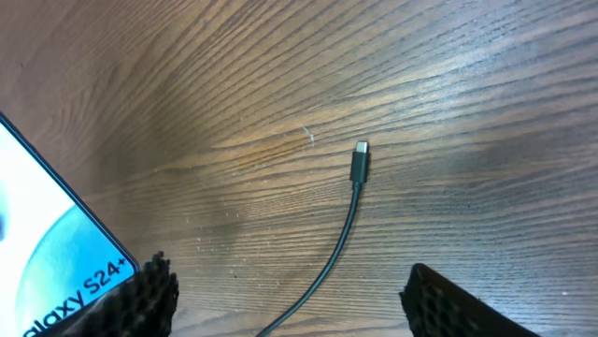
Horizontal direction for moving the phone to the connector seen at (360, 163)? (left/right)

Right.

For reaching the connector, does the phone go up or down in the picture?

Up.

